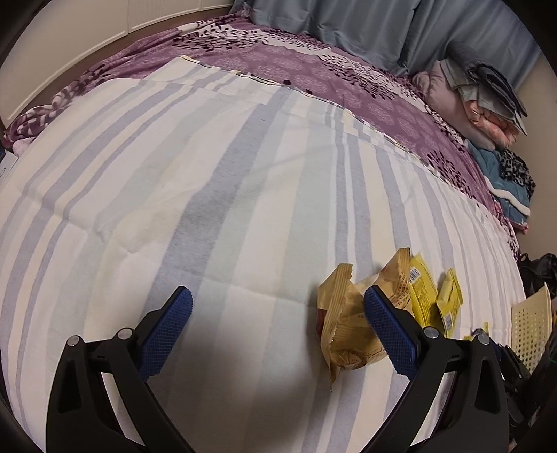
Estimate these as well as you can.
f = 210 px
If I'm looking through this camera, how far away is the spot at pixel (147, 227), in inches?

5.3

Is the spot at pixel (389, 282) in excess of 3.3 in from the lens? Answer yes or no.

yes

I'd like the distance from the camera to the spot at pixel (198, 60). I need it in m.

0.421

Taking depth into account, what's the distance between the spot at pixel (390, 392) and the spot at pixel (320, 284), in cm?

11.6

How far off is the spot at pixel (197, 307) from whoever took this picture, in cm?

12.3

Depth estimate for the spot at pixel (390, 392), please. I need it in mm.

118

